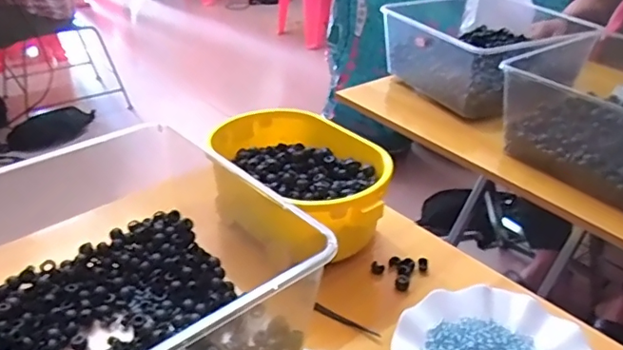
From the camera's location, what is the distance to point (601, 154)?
0.77 m

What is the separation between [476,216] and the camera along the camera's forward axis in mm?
1401

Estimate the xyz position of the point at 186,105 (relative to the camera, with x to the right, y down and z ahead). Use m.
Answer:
(-0.528, -0.297, 2.262)

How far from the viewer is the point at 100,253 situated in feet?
1.93

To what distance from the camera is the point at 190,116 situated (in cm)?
226.3

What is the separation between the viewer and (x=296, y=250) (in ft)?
1.93

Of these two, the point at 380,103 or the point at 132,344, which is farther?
the point at 380,103

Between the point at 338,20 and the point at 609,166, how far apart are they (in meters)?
1.04

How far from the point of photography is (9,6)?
1.77 metres

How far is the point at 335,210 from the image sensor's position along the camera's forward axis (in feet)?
1.78

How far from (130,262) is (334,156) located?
0.888 ft

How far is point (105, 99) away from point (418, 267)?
180.0 cm

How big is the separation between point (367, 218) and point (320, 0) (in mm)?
2291

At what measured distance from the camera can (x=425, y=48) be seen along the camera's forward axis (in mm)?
1025

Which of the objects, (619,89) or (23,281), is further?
(619,89)

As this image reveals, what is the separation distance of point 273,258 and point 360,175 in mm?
141

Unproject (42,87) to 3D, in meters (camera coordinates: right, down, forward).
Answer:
(-1.029, -0.333, 2.040)

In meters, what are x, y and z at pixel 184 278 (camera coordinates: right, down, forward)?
(-0.133, 0.109, 0.561)

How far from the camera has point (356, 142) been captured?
65.3 centimetres

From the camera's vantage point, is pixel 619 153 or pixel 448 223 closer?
pixel 619 153

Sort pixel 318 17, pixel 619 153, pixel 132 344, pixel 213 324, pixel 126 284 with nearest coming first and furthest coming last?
pixel 213 324
pixel 132 344
pixel 126 284
pixel 619 153
pixel 318 17

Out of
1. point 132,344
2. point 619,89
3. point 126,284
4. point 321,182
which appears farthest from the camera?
point 619,89

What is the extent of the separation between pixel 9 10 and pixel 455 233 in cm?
160.7
